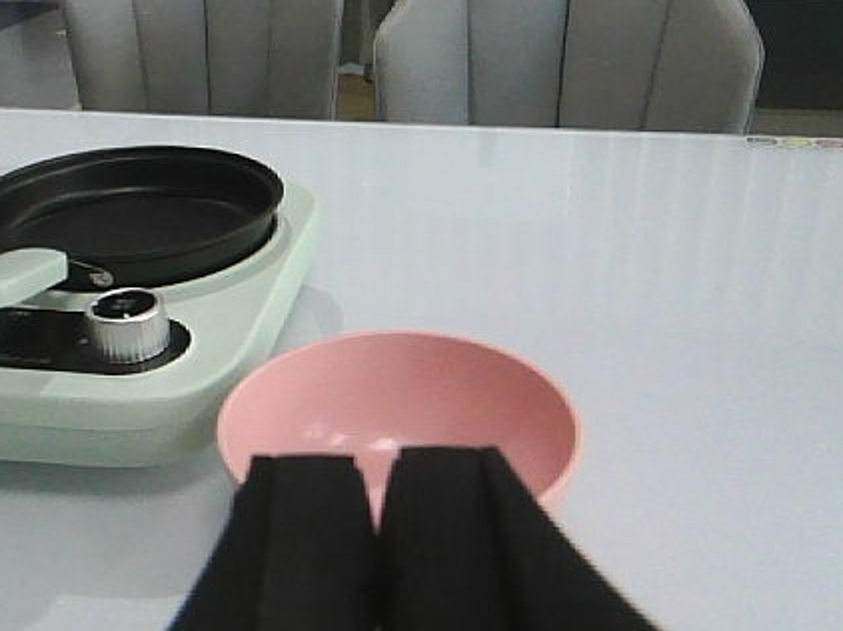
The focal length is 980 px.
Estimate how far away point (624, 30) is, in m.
1.280
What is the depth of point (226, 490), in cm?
41.9
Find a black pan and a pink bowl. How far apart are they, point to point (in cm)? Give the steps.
Black pan: pixel (144, 216), depth ≈ 55.6 cm
Pink bowl: pixel (366, 396), depth ≈ 41.4 cm
Offset in the image plane ≈ 14.8 cm
Depth offset = 55.6 − 41.4 = 14.2 cm
Distance = √(offset in the image plane² + depth offset²) = √(14.8² + 14.2²) = 20.5 cm
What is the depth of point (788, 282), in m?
0.598
